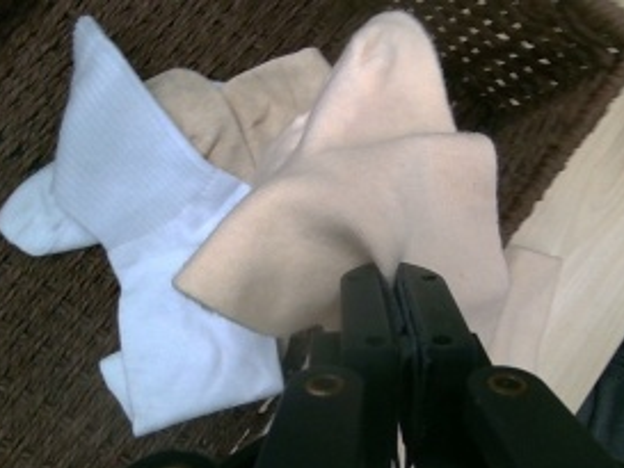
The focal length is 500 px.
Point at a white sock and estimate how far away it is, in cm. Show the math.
Pixel: (140, 188)
Edge pixels: (102, 32), (219, 409)
Span in the image = √((219 - 102)² + (409 - 32)²) = 395 px
Physical span ≈ 19.4 cm
Depth = focal length · physical span / span in the image = 500 · 19.4 / 395 = 24.6 cm
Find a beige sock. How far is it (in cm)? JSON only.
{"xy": [376, 195], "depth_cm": 12.3}
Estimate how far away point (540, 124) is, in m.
0.23
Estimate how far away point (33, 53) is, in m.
0.26
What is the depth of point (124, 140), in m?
0.24
